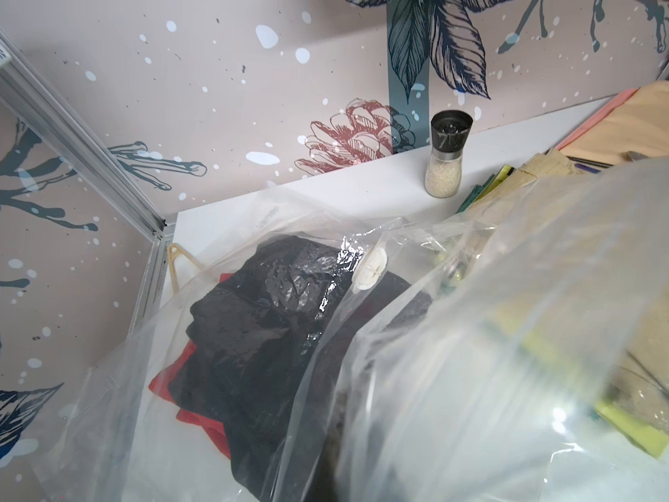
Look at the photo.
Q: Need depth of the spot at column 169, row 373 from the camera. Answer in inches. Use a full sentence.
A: The spot at column 169, row 373 is at a depth of 14.7in.
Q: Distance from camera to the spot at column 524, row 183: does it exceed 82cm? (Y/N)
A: N
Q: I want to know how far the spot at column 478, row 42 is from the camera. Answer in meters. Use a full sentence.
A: From where the picture was taken, the spot at column 478, row 42 is about 0.515m away.
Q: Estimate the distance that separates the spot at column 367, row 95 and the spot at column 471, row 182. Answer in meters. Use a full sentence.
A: Between the spot at column 367, row 95 and the spot at column 471, row 182, the distance is 0.258m.
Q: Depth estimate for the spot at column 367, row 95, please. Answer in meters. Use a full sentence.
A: The distance between the lens and the spot at column 367, row 95 is 0.547m.
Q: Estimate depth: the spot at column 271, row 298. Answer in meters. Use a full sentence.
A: From the lens, the spot at column 271, row 298 is about 0.386m away.
